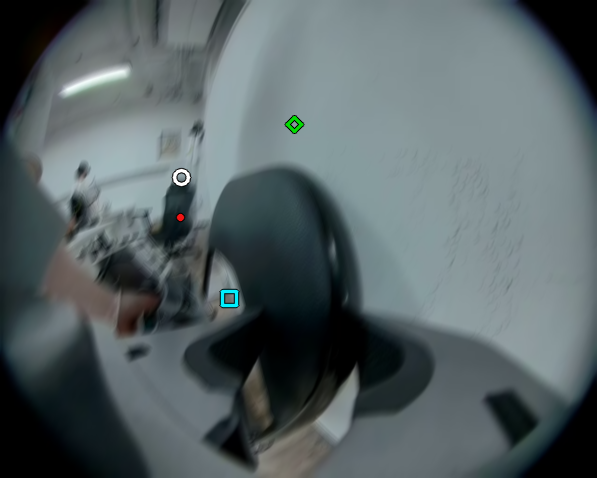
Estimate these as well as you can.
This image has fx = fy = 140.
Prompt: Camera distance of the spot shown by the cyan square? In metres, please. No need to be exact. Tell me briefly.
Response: 1.1 m, roughly.

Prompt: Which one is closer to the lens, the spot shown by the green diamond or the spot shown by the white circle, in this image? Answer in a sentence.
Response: The spot shown by the green diamond is nearer.

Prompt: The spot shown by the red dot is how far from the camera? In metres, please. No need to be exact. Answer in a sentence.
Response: The camera is 1.5 m from the spot shown by the red dot.

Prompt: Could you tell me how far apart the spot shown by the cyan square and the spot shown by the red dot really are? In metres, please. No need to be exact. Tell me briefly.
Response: Just about 1.3 m.

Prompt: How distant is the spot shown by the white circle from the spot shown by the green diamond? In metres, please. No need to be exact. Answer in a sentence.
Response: It's about 3.6 m.

